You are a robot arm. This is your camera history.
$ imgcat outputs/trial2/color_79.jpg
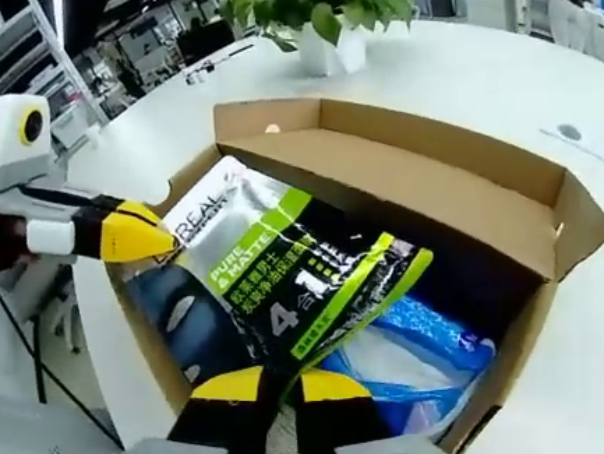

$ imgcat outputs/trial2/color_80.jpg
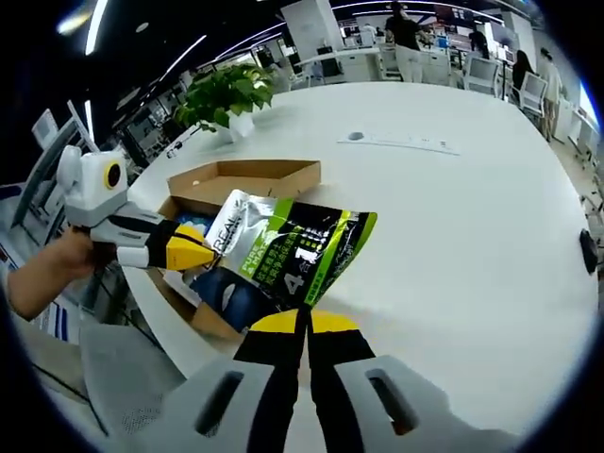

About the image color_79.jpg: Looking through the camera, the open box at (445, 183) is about 0.202 m away.
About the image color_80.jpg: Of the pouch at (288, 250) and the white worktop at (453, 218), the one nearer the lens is the pouch.
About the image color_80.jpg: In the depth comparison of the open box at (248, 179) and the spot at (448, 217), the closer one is the spot at (448, 217).
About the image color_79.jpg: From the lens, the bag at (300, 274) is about 0.139 m away.
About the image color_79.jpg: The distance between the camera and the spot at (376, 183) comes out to 0.179 m.
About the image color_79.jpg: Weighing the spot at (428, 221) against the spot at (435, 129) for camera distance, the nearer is the spot at (428, 221).
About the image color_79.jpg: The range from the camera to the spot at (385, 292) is 0.117 m.
